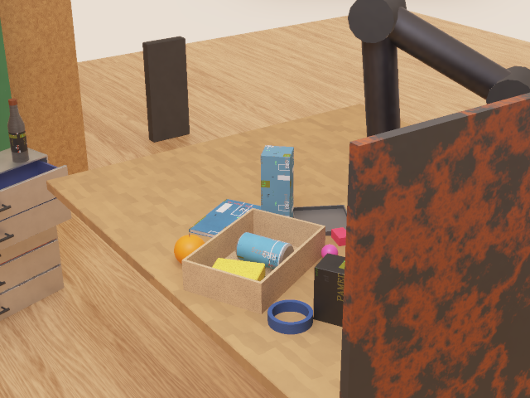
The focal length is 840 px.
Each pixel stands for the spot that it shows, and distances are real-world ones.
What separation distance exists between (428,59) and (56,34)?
2724 millimetres

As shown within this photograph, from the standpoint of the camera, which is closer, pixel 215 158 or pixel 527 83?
pixel 527 83

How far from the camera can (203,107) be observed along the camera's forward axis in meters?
5.359

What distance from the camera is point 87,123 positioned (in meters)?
5.093

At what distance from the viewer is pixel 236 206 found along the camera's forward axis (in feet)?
7.270

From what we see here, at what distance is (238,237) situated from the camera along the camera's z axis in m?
2.014

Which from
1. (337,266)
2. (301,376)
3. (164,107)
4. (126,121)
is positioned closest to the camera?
(301,376)

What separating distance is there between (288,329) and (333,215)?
1.811 ft

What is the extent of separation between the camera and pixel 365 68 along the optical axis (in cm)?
171.4

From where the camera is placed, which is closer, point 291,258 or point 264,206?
point 291,258

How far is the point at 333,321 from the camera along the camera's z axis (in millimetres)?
1723

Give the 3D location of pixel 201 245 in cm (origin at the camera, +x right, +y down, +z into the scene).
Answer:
(-14.6, 10.6, 192.5)

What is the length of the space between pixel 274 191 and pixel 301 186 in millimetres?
322

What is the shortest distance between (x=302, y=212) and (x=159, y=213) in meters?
0.376

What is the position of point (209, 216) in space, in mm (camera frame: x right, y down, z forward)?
(-144, 46, 2159)

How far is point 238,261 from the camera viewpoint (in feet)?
6.189

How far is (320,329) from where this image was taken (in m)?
1.711
